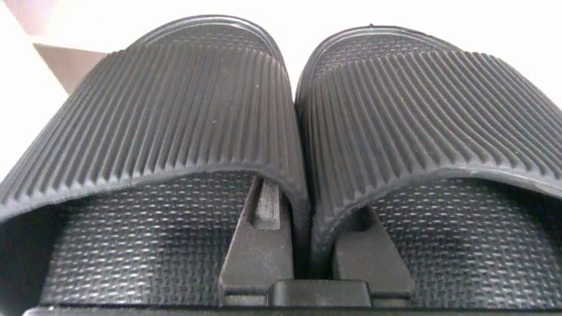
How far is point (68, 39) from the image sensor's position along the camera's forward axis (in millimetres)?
329

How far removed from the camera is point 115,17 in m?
0.348

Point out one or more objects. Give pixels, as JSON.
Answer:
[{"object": "black slippers", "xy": [202, 104]}]

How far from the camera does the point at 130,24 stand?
13.81 inches
